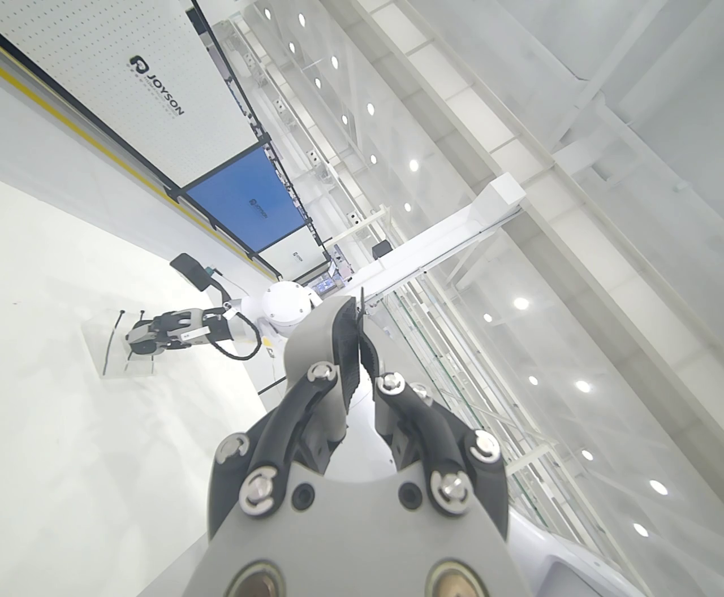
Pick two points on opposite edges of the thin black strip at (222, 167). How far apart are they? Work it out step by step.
Real size ≈ 77.3 cm
Edges: (185, 192), (269, 136)
Size in pixels = sqrt((269 - 185)^2 + (192 - 136)^2) = 101 px
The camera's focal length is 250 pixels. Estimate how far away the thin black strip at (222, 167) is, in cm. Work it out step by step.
Distance from the camera = focal length * real size / size in pixels = 250 * 77.3 / 101 = 191.3 cm
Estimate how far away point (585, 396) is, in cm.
340.8
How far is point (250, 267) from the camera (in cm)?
258.6
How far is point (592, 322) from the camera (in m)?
2.927
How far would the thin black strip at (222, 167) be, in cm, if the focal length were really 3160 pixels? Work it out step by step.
Distance from the camera = focal length * real size / size in pixels = 3160 * 77.3 / 101 = 2418.5 cm
